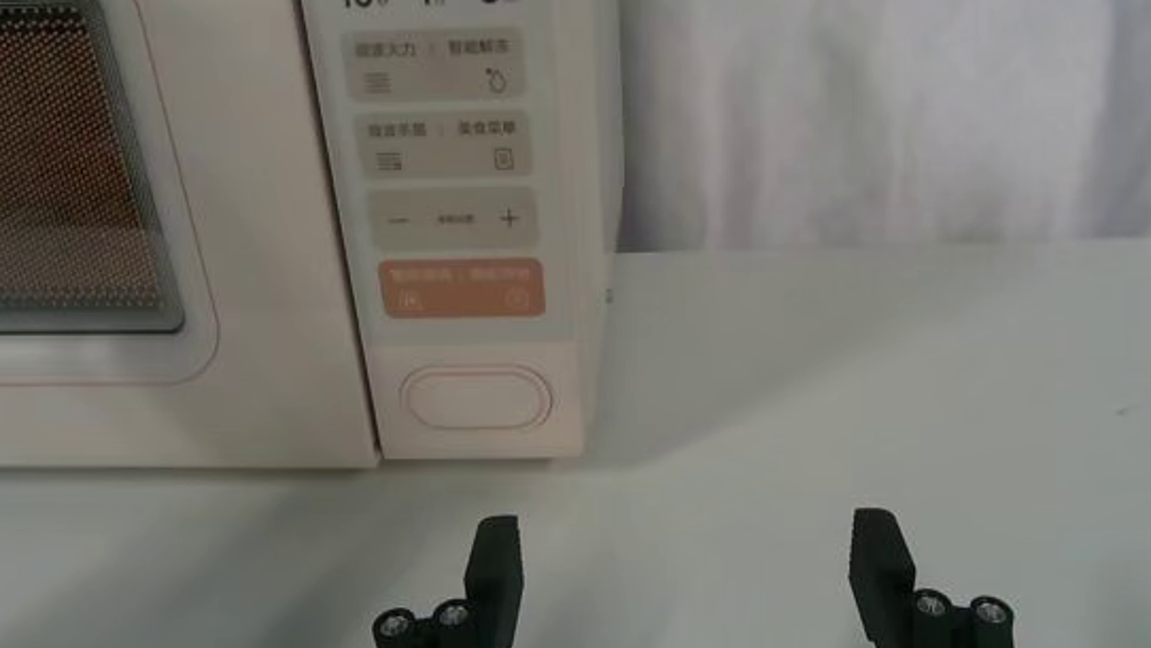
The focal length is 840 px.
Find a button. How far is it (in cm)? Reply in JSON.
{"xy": [474, 394], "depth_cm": 31.4}
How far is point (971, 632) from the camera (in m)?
0.14
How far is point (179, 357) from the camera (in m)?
0.31
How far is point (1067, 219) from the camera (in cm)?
60.8
